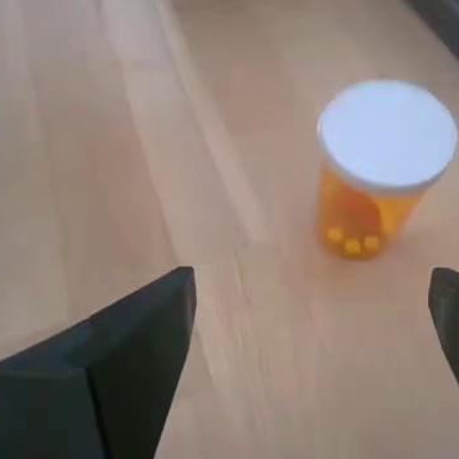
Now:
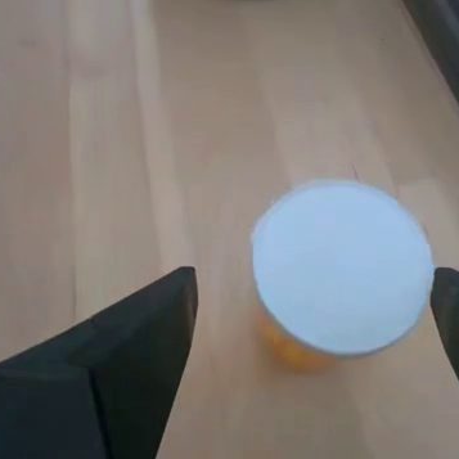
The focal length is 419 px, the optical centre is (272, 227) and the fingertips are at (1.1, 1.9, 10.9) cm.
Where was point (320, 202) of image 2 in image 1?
[364, 103]
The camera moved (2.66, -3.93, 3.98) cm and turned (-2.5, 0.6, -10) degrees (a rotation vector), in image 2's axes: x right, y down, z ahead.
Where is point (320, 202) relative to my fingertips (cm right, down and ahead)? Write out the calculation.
In image 1: (364, 103)
Lens distortion: small
Corrected for the turn = (364, 103) rotated by (2.5, -0.6, 10) degrees = (383, 101)
Shift in y = 101 − 202 = -101 px
Pixels from centre = 101 − 227 = -126 px
Depth = (focal length × move down − pixels from centre × move ahead) ÷ shift = (419 × (-3.93) − (-126) × 3.98) ÷ (-101) = (-1646.67 − (-501.48)) ÷ (-101) = -1145.19 ÷ (-101) = 11.3 cm
Right of the camera = (x − centre x) × depth ÷ focal length = (320 − 272) × 11.3 ÷ 419 = 1.3 cm
Down from the camera = (y − centre y) × depth ÷ focal length = (202 − 227) × 11.3 ÷ 419 = -0.7 cm
Offset = (right, down, depth) − fingertips = (1.3, -0.7, 11.3) − (1.1, 1.9, 10.9) = (0.2, -2.6, 0.4) cm
Between the fingers? no
